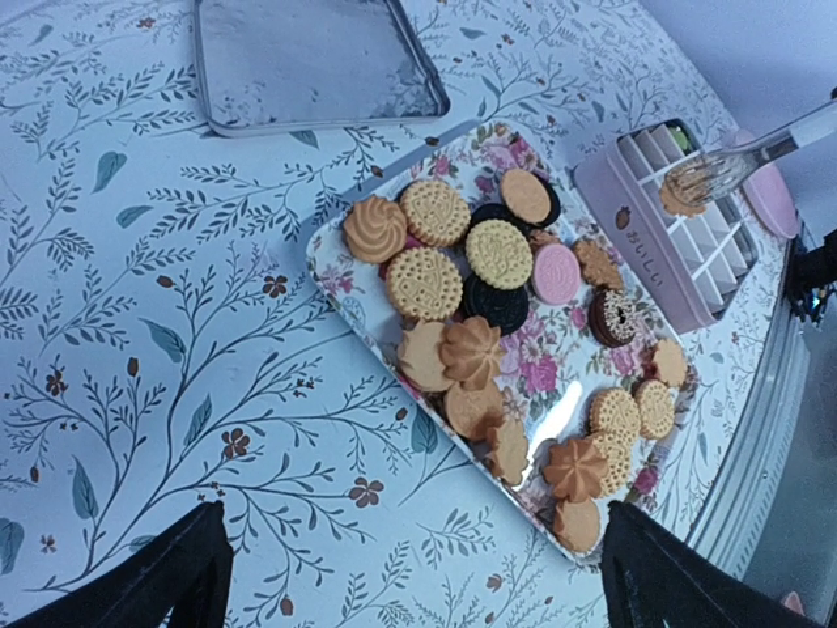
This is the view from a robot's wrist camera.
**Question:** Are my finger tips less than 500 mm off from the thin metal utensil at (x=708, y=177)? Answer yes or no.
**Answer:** Yes.

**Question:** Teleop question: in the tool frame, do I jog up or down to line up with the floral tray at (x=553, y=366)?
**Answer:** Down.

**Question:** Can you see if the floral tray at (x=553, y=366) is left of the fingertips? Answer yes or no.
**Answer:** No.

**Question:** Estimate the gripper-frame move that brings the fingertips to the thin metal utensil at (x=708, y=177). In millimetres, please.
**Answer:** 217 mm to the right, 57 mm up, 227 mm forward.

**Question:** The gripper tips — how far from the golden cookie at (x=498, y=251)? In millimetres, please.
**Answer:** 211 mm.

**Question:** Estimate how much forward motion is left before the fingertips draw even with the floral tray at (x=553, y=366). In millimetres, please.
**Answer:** 188 mm.

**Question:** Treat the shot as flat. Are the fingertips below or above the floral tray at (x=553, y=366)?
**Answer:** Below.

